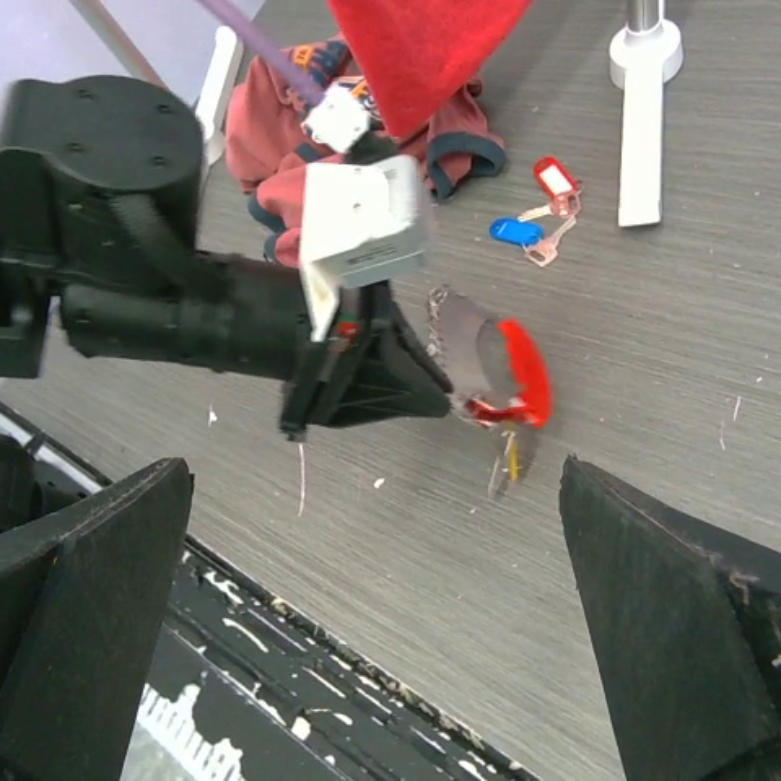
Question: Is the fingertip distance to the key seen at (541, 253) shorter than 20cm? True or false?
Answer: false

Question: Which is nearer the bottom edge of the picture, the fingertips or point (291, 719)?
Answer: point (291, 719)

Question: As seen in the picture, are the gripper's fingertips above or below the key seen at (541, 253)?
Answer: below

